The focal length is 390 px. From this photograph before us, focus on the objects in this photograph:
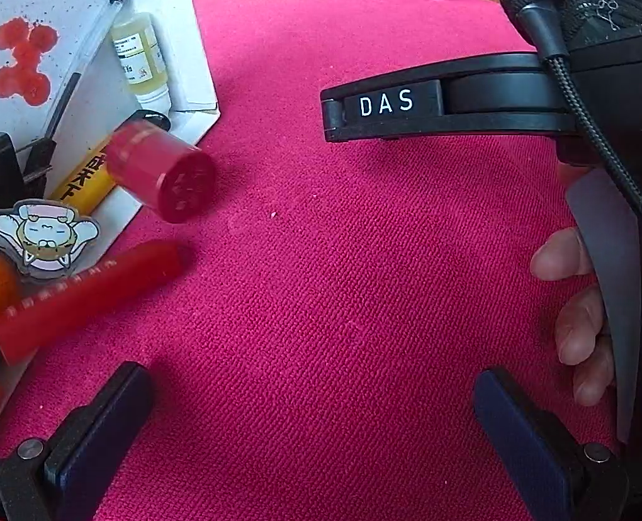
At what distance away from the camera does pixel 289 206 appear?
6.20 inches

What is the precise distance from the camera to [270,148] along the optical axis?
0.179 metres

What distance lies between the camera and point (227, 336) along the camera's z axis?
12.4 cm

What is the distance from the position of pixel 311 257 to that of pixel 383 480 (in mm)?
82

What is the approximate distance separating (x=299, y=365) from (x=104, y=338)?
70mm

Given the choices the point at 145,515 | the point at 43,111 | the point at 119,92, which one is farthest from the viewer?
the point at 119,92

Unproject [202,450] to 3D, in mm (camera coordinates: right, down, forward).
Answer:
(-35, 56, 101)

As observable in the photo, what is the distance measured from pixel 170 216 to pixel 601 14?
0.496 ft

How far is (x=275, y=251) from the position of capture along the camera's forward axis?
0.144 m

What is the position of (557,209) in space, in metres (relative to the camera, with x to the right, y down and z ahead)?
(0.114, -0.025, 0.162)

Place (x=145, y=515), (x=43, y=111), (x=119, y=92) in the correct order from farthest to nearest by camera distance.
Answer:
1. (x=119, y=92)
2. (x=43, y=111)
3. (x=145, y=515)

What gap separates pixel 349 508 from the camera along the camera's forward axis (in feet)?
0.305

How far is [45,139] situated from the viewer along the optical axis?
125mm

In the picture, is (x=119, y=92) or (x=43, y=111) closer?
(x=43, y=111)

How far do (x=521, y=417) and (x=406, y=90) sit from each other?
0.294ft

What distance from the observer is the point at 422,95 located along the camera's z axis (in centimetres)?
9.2

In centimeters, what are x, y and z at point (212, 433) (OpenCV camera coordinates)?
(-3.2, 5.2, 10.5)

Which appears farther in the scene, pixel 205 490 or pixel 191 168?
pixel 191 168

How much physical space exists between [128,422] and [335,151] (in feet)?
0.469

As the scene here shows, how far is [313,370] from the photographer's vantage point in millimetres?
118

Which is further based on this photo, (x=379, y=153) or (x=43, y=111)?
(x=379, y=153)

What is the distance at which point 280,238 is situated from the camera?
0.484ft

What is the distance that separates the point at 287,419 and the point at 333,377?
0.020 meters
